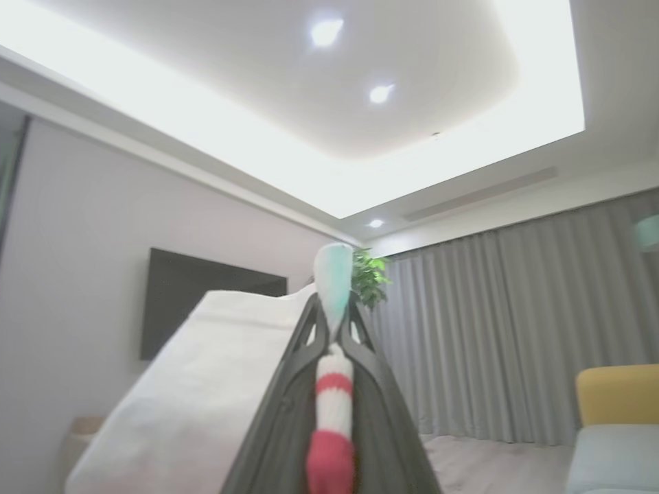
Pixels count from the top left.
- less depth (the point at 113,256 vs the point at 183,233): The point at 113,256.
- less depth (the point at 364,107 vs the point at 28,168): The point at 28,168.
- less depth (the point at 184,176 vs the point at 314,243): The point at 184,176.
